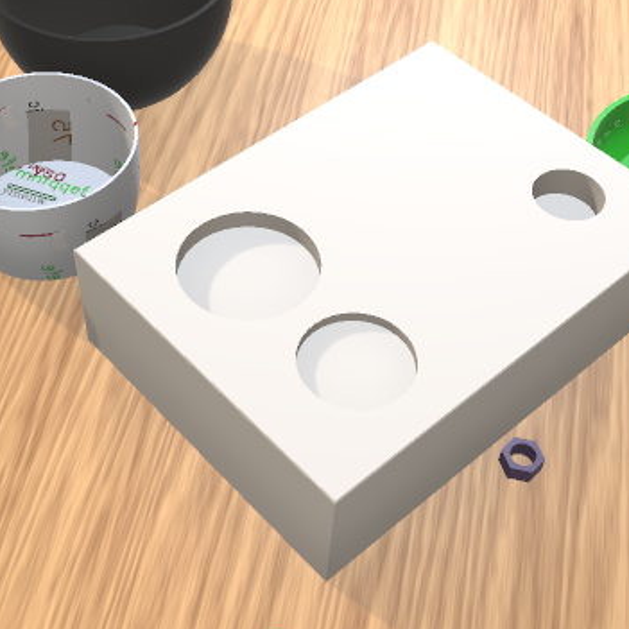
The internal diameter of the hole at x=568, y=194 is 0.026 metres.
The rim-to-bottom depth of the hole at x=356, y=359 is 0.004 metres.
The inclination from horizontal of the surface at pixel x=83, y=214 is 89 degrees.
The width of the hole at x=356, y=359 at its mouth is 0.039 metres.
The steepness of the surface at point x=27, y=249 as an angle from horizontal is 84 degrees.
